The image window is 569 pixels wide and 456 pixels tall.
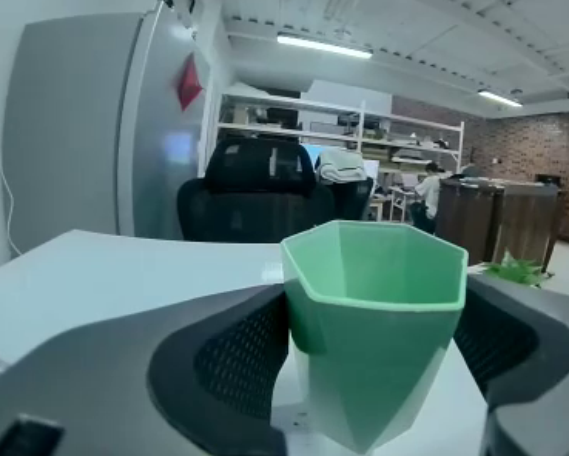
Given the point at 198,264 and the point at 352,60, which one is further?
the point at 352,60

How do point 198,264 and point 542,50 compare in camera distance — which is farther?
point 542,50

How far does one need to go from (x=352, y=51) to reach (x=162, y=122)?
2.533m

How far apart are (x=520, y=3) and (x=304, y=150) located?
2.600m

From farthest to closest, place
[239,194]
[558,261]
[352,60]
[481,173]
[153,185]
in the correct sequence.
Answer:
[481,173]
[352,60]
[558,261]
[239,194]
[153,185]

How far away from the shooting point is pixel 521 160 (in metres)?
2.930

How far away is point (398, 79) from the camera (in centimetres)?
316.7

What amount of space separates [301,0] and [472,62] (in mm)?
2725

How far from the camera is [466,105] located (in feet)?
11.029

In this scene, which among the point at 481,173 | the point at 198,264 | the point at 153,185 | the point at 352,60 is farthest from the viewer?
the point at 481,173

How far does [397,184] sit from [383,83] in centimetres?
184.0

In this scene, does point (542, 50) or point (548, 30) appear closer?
point (548, 30)

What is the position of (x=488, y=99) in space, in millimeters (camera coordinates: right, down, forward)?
(4331, -2697, 3215)

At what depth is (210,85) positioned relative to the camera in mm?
2577

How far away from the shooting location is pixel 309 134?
3056 millimetres

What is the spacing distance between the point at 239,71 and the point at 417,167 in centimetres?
333.8

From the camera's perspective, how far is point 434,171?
2549mm

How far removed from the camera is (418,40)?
2.046m

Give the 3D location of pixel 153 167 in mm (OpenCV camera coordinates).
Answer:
(-367, -147, 637)

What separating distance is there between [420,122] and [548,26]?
7.466ft

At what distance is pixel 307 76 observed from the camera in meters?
3.299

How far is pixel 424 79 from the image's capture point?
10.301ft

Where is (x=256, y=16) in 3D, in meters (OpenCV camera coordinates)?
(-0.581, -2.622, 2.327)
